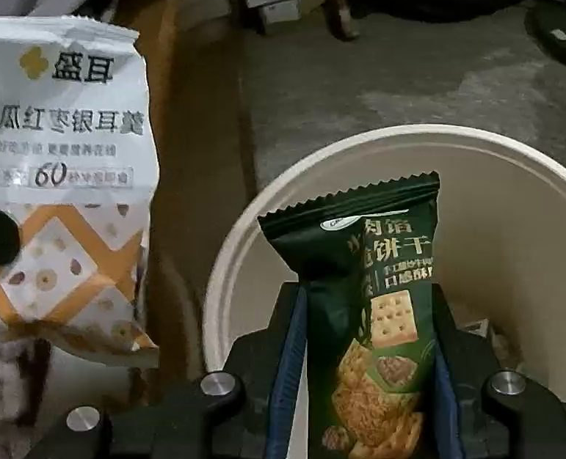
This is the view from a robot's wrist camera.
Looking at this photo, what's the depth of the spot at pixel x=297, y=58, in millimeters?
987mm

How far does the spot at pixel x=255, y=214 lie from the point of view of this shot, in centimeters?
30.7cm

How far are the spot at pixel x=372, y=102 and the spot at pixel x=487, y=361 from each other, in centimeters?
83.8cm

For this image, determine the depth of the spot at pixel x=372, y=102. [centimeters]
86.1cm

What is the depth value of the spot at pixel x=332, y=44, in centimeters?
99.0cm

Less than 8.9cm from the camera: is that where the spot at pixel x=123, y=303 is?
no

